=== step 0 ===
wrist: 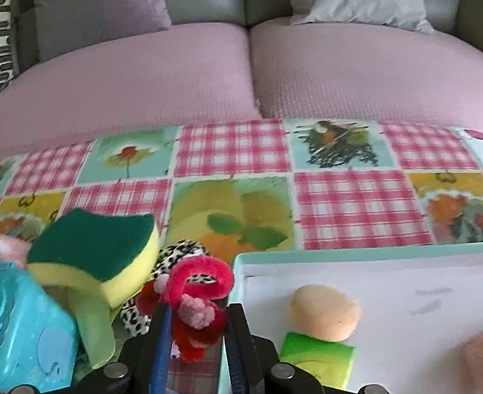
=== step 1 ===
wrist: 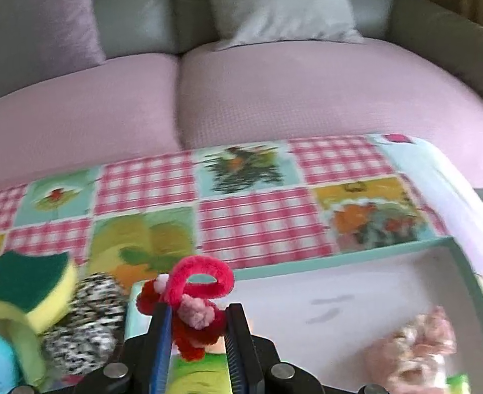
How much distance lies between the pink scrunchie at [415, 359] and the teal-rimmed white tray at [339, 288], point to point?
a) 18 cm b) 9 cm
b)
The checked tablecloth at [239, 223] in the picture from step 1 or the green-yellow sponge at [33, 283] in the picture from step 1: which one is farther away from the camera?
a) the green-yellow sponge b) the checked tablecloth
b)
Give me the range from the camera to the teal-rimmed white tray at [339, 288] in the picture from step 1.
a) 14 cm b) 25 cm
b)
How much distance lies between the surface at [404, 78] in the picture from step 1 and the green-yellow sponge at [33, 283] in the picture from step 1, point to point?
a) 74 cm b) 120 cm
a)
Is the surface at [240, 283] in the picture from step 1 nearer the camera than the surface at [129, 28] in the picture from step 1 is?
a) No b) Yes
b)
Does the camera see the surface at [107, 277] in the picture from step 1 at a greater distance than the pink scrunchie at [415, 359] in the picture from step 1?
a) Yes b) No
a)
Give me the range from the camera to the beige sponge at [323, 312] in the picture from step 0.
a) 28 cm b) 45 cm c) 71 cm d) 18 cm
d)
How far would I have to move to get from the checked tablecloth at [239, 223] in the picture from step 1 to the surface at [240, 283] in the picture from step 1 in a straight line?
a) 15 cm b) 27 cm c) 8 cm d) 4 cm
c)
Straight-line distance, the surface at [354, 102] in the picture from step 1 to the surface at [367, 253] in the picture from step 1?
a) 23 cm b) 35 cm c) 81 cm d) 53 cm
b)
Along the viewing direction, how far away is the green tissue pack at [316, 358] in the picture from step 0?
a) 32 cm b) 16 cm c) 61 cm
b)
